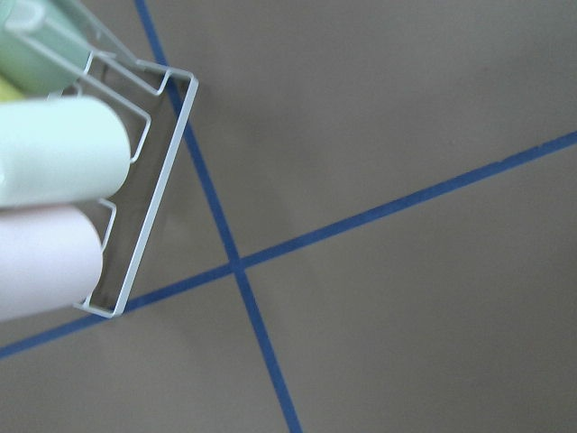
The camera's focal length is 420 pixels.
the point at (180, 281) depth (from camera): 36.0 centimeters
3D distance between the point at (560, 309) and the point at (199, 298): 28.6 centimeters
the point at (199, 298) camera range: 35.6 centimeters
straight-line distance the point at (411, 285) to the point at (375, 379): 7.9 centimeters
